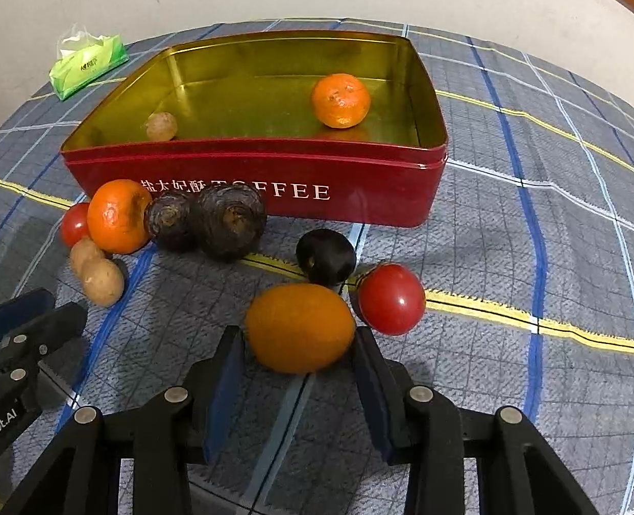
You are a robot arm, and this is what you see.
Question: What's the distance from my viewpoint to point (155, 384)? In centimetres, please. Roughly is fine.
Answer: ~12 centimetres

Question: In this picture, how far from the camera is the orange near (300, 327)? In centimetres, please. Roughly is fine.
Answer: ~10 centimetres

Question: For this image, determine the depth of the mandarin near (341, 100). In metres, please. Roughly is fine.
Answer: ~0.19 metres

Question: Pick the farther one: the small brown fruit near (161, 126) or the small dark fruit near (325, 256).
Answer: the small brown fruit

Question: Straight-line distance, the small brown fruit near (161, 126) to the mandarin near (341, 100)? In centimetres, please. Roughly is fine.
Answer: ~13 centimetres

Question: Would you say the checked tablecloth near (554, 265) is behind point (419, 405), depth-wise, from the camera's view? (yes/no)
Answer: yes

